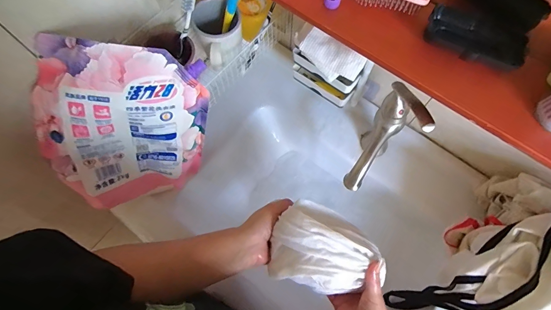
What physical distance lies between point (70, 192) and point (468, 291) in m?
0.715

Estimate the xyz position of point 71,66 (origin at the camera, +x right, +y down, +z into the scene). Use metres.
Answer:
(-0.250, -0.109, 0.395)

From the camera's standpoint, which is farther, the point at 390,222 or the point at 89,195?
the point at 390,222

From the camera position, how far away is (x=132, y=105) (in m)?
0.421

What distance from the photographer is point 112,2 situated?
452mm

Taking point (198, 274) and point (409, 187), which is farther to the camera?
point (409, 187)

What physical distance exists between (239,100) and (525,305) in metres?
0.562

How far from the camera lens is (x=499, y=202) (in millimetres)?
532

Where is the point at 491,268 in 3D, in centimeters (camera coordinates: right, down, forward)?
(31.6, 16.6, 44.0)

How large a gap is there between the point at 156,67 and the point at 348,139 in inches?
15.56

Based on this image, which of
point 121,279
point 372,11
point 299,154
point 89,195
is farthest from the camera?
point 299,154

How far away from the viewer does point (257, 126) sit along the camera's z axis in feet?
2.229

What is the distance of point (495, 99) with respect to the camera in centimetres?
34.5

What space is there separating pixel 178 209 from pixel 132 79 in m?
0.279

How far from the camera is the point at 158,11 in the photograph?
514mm

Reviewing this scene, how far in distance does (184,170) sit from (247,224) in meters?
0.176

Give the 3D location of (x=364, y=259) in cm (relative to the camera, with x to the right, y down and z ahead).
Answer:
(12.3, 14.3, 42.7)

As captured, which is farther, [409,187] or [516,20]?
[409,187]

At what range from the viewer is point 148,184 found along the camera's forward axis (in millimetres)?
561

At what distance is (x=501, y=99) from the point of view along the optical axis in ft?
1.126

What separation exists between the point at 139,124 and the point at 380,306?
42.3cm

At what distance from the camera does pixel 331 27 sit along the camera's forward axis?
0.395 meters

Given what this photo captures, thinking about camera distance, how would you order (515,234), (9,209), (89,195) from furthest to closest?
(9,209) > (89,195) > (515,234)
